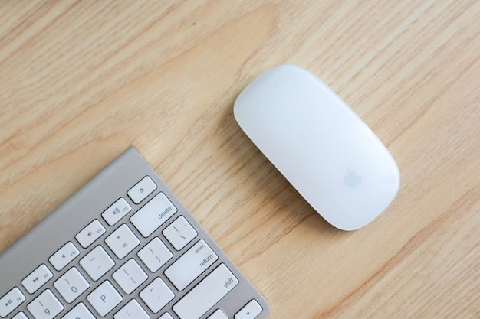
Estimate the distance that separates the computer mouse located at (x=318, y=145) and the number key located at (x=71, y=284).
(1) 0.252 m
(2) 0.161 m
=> (2)
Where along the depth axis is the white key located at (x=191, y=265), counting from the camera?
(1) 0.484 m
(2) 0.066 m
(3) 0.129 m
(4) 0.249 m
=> (1)
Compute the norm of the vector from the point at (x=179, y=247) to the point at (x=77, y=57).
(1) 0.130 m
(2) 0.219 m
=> (1)
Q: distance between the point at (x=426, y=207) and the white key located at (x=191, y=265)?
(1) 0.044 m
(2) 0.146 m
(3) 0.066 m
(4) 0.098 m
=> (2)
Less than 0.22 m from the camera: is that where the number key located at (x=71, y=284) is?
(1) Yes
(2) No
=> (2)
